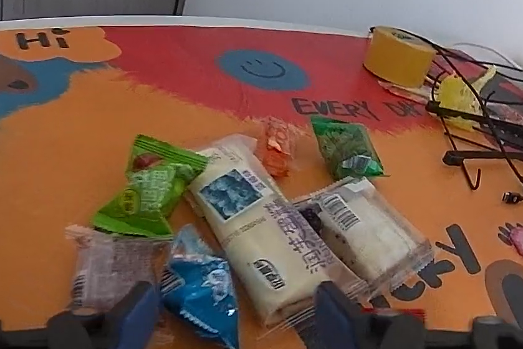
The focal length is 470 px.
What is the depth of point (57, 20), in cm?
45.1
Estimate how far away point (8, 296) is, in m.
0.197
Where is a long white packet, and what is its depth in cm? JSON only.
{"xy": [244, 226], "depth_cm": 23.7}
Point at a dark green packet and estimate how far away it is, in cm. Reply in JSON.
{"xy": [347, 153], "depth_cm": 32.2}
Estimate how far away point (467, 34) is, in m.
0.824
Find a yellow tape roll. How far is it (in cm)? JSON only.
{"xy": [397, 57], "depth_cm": 50.3}
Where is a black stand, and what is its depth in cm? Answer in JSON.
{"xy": [494, 132], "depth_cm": 48.0}
